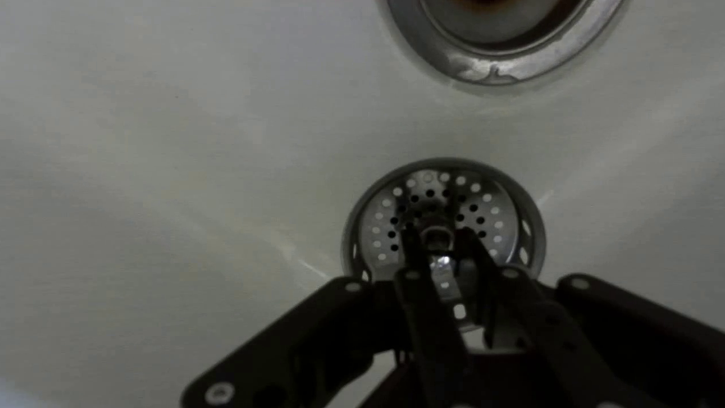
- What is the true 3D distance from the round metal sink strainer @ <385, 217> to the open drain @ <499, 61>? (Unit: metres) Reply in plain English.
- roughly 0.099 metres
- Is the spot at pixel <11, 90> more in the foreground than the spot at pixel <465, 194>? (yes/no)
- no
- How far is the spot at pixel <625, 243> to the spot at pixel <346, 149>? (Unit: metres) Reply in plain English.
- Estimated: 0.173 metres.
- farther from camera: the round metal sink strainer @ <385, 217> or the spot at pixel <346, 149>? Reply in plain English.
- That would be the spot at pixel <346, 149>.
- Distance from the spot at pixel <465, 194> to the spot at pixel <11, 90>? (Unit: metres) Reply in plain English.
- Approximately 0.236 metres.
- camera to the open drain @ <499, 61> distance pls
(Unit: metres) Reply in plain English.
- 0.209 metres or so.
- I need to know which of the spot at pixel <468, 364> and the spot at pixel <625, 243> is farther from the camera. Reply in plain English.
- The more distant is the spot at pixel <625, 243>.
